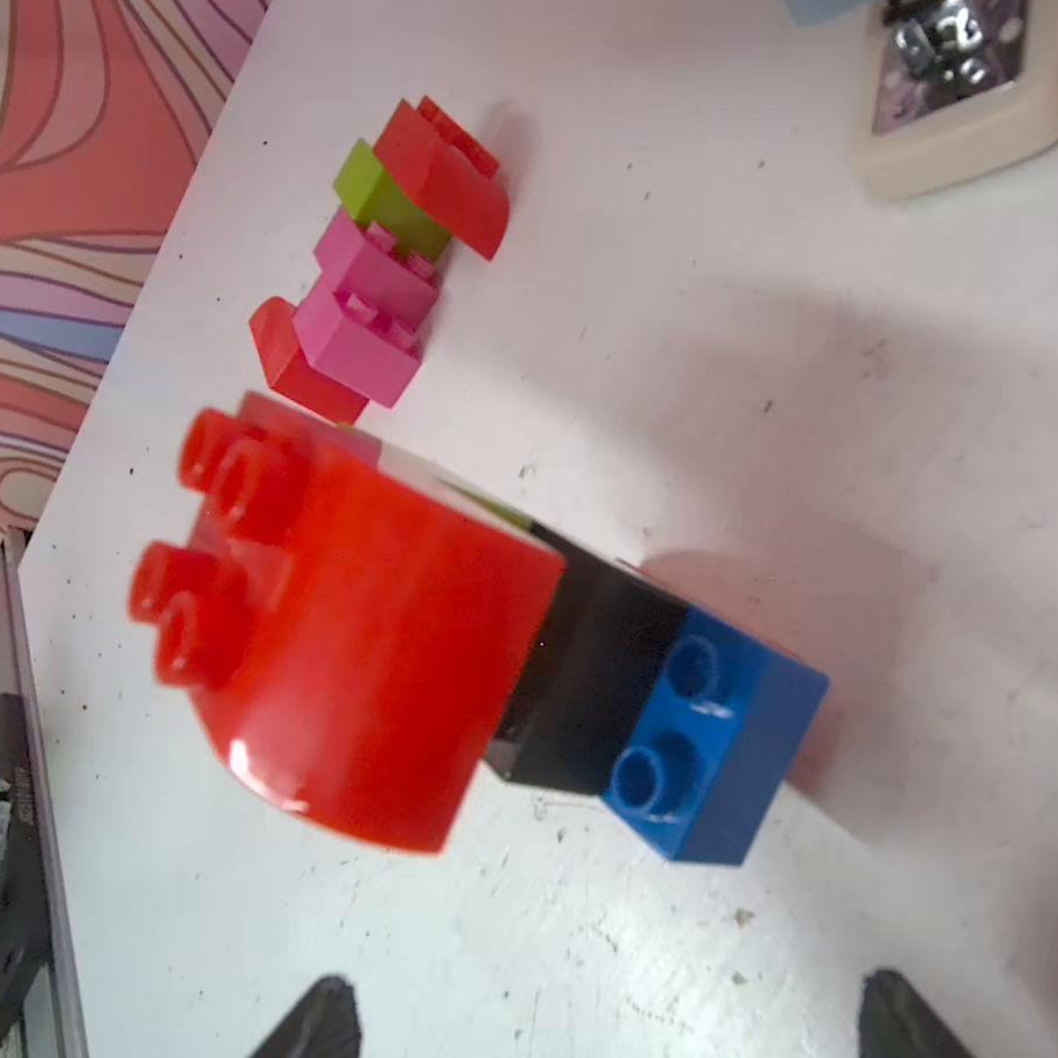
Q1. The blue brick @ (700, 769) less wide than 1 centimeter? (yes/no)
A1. No.

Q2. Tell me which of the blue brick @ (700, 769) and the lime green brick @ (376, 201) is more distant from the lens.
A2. The lime green brick.

